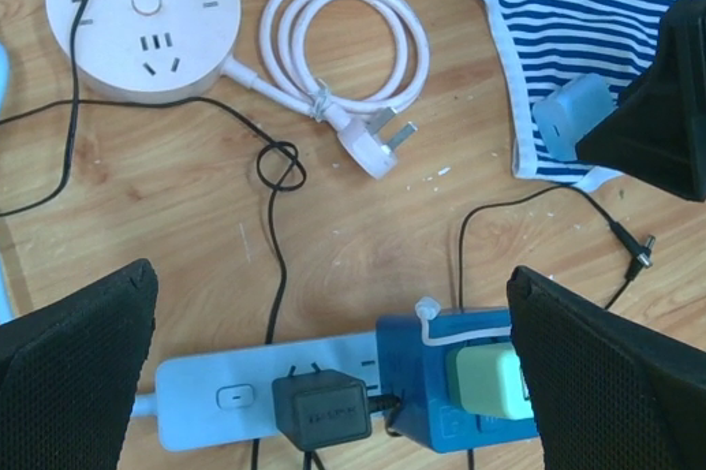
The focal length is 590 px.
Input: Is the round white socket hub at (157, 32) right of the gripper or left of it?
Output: left
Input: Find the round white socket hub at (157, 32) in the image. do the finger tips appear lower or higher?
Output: lower
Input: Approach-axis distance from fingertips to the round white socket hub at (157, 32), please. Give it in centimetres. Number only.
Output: 18.5
